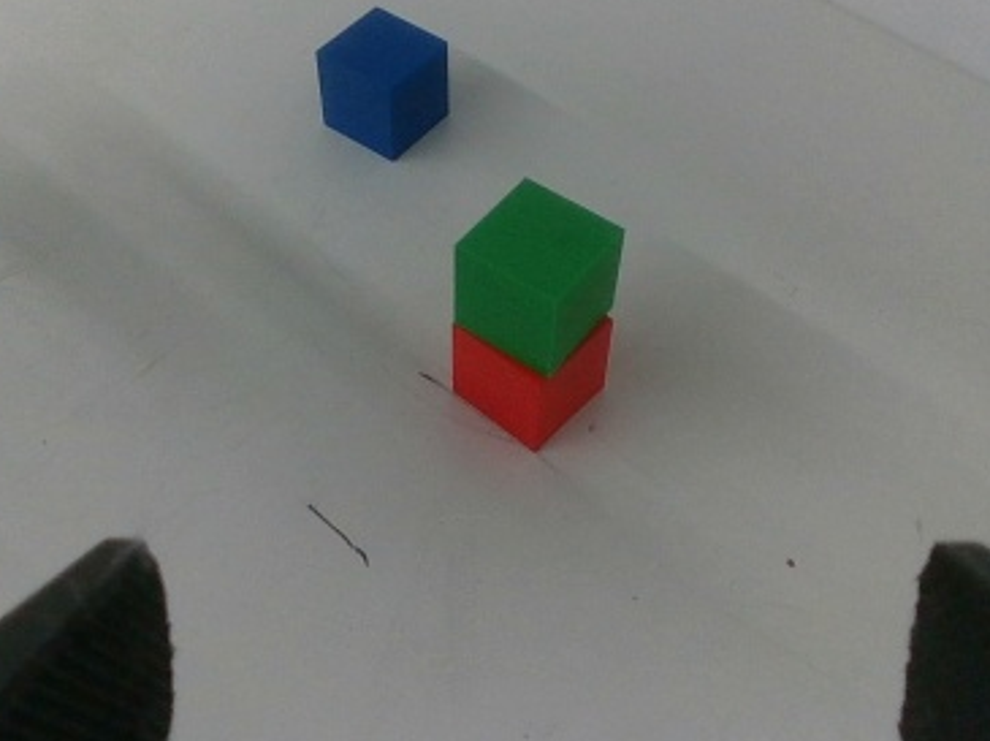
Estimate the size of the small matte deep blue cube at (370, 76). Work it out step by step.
True size ≈ 7.8 cm
Edges: (318, 50), (444, 113)
Size in pixels = √((444 - 318)² + (113 - 50)²) = 141 px
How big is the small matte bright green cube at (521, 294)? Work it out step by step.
True size ≈ 6.9 cm
Edges: (491, 344), (579, 204)
Size in pixels = √((579 - 491)² + (344 - 204)²) = 165 px
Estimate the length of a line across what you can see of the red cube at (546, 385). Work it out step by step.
True size ≈ 6.6 cm
Edges: (457, 390), (603, 382)
Size in pixels = √((603 - 457)² + (390 - 382)²) = 146 px
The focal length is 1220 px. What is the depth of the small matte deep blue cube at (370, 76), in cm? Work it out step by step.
Distance from the camera = focal length · true size / size in pixels = 1220 · 7.8 / 141 = 67.5 cm
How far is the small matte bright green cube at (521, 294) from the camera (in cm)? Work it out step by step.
Distance from the camera = focal length · true size / size in pixels = 1220 · 6.9 / 165 = 51.0 cm
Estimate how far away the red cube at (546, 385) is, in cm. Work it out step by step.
Distance from the camera = focal length · true size / size in pixels = 1220 · 6.6 / 146 = 55.2 cm
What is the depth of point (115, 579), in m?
0.103
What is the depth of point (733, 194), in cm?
65.4
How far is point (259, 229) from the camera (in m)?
0.629
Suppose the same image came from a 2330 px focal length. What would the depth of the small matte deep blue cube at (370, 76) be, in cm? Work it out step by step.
Distance from the camera = focal length · true size / size in pixels = 2330 · 7.8 / 141 = 128.9 cm
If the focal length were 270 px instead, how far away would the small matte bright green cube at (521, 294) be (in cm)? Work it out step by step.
Distance from the camera = focal length · true size / size in pixels = 270 · 6.9 / 165 = 11.3 cm
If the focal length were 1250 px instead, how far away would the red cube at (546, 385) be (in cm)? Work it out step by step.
Distance from the camera = focal length · true size / size in pixels = 1250 · 6.6 / 146 = 56.5 cm
